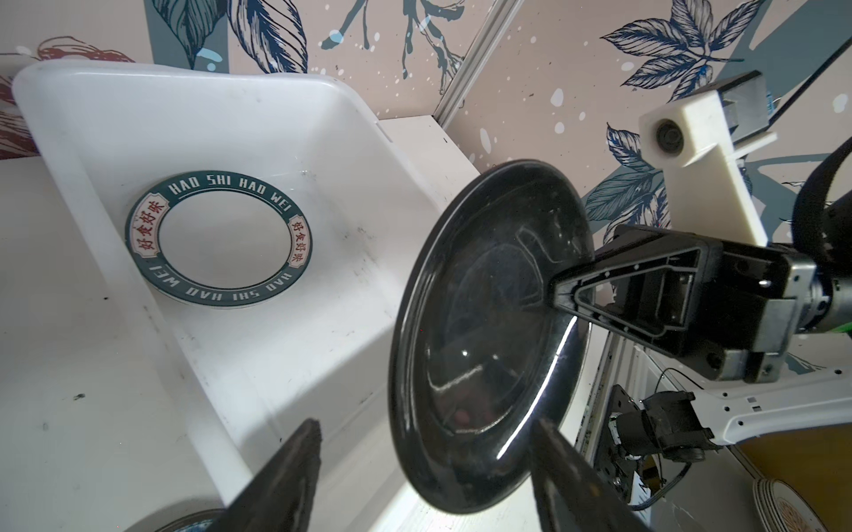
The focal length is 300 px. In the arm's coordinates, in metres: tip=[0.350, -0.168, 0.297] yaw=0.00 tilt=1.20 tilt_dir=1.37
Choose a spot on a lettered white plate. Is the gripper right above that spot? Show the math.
Lettered white plate: pixel (218, 240)
Going straight down, the gripper lands at: (409, 438)
Offset right in the image ~ -0.140 m
Offset up in the image ~ 0.224 m
Image right, in the arm's axes = (cos(yaw), sin(yaw)) = (cos(0.00), sin(0.00)) = (1.000, 0.000)
Image up, in the arm's axes = (-sin(yaw), cos(yaw)) = (0.000, 1.000)
Move = offset right * image right + offset up * image up = -0.140 * (1.000, 0.000) + 0.224 * (0.000, 1.000) = (-0.140, 0.224) m
New position = tip + move = (0.350, -0.168) + (-0.140, 0.224) = (0.210, 0.056) m
Length of the move = sqrt((-0.140)**2 + 0.224**2) = 0.264 m
Lined up (within 0.02 m)? 0.264 >= 0.02, so no
